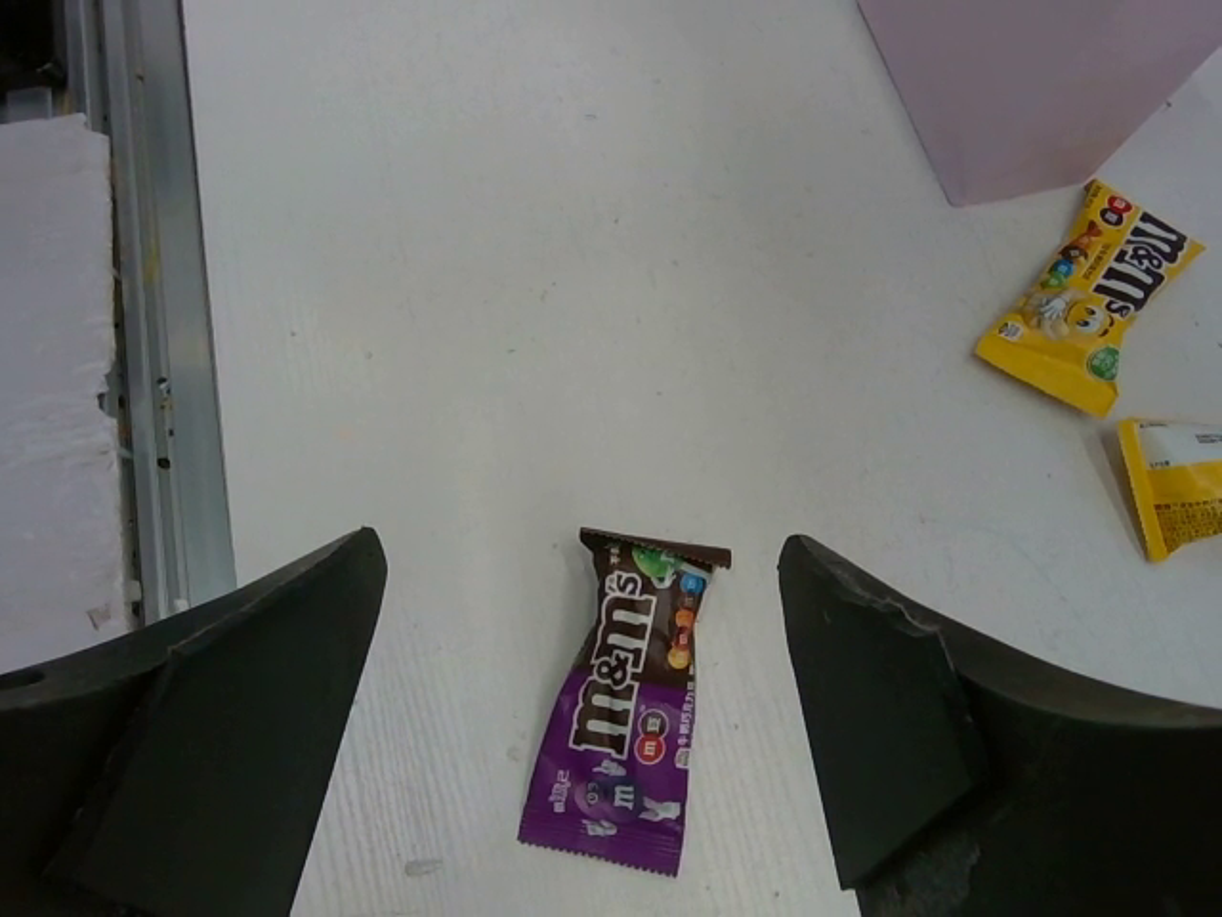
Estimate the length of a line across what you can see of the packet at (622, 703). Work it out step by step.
Real size ≈ 12.4 cm
Edges: (597, 857), (651, 539)
Size in the image = √((651 - 597)² + (857 - 539)²) = 323 px
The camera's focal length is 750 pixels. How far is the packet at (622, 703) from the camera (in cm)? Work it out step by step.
Depth = focal length · real size / size in the image = 750 · 12.4 / 323 = 28.8 cm
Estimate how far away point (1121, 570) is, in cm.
33.4
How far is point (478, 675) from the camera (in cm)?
30.5
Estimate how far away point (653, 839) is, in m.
0.286
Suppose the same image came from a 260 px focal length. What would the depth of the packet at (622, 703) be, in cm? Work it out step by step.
Depth = focal length · real size / size in the image = 260 · 12.4 / 323 = 10.0 cm
